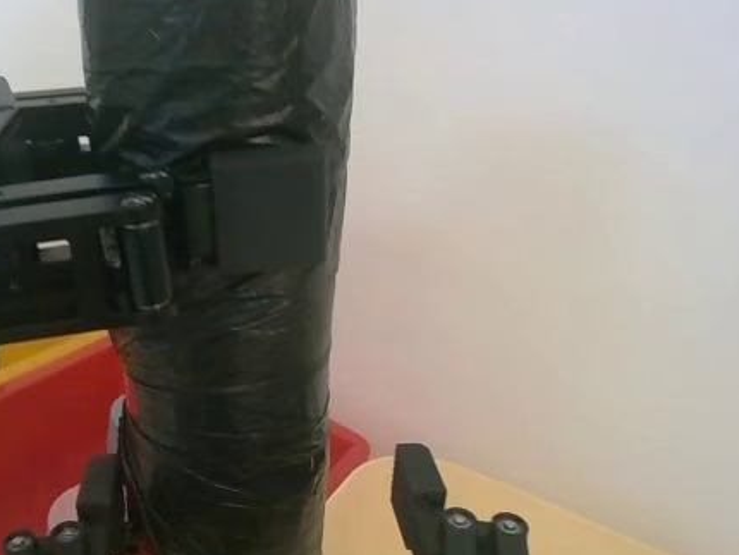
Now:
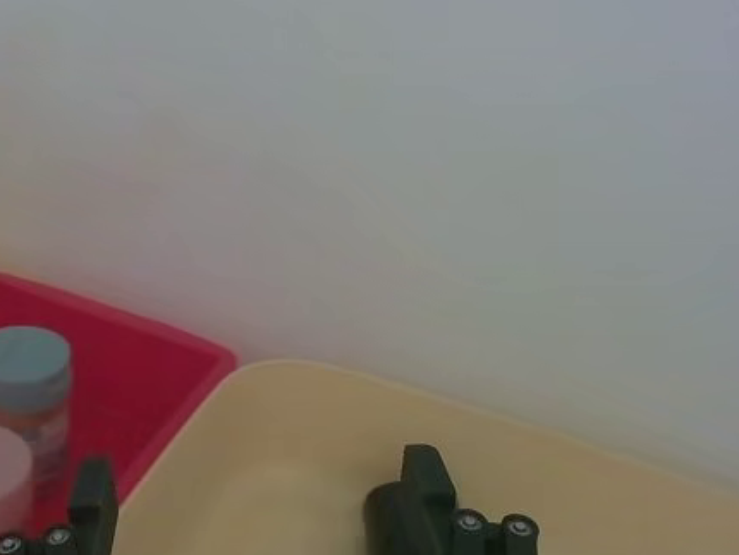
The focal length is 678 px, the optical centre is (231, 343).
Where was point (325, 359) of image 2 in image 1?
[456, 459]
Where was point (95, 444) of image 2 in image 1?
hidden
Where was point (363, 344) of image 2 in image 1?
[500, 448]
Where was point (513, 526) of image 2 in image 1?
on the gripper
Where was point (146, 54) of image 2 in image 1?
hidden
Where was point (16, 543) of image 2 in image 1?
on the gripper
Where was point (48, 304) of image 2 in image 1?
hidden
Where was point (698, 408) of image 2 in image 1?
out of view
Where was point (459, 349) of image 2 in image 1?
[608, 466]
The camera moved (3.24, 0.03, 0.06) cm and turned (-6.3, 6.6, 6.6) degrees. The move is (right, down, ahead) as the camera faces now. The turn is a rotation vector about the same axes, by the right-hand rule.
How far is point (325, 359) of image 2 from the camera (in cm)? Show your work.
Same point in image 1: (456, 459)
Lens distortion: small
Corrected for the turn = (456, 459) rotated by (6.3, -6.6, -6.6) degrees = (377, 360)
Parallax in x = 377 - 325 = 52 px
Pixels from centre = 377 - 231 = 146 px
Depth = (focal length * move right - pixels from centre * move ahead) / parallax = (678 * 3.24 - 146 * 0.06) / 52 = (2196.72 - 8.76) / 52 = 2187.96 / 52 = 42.1 cm
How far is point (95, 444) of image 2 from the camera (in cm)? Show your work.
Same point in image 1: hidden, so can't triangulate
Depth by eye: about 39.7 cm
